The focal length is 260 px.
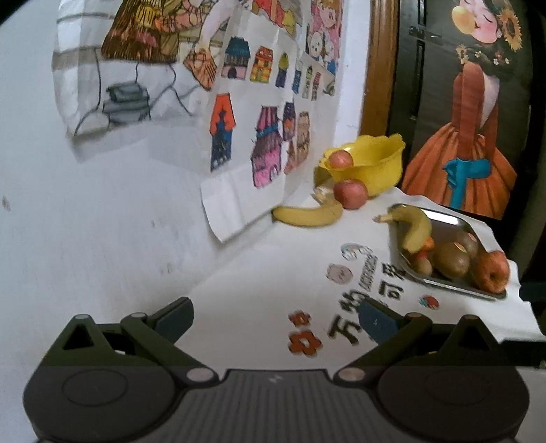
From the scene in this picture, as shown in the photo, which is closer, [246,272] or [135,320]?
[135,320]

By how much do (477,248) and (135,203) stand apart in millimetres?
491

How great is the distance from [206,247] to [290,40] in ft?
0.986

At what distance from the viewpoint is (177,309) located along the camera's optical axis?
10.7 centimetres

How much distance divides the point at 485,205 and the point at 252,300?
113.4cm

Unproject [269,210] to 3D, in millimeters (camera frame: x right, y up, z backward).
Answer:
(-5, 18, -406)

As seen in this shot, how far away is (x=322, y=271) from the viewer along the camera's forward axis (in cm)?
31.4

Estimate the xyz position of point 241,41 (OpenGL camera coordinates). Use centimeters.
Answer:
(-3.3, 18.7, -22.0)

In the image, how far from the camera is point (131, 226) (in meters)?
0.178

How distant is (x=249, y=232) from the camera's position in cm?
35.4

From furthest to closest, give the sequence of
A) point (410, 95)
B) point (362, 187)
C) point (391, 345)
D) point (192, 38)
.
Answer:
point (410, 95), point (362, 187), point (192, 38), point (391, 345)

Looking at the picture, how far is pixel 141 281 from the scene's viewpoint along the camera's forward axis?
0.650 feet

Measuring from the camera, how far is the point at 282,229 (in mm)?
400

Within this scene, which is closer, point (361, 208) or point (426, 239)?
point (426, 239)

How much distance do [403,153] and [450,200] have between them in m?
0.298

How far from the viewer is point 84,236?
0.140m

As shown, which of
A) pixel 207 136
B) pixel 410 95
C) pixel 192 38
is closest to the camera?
pixel 192 38

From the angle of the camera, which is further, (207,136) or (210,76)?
(207,136)

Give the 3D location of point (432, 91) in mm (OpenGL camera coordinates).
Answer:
(576, 486, -726)

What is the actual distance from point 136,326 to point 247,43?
27.6 centimetres

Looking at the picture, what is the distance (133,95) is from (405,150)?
0.931 metres

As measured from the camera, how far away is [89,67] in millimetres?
104

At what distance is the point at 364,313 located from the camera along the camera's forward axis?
0.427 ft
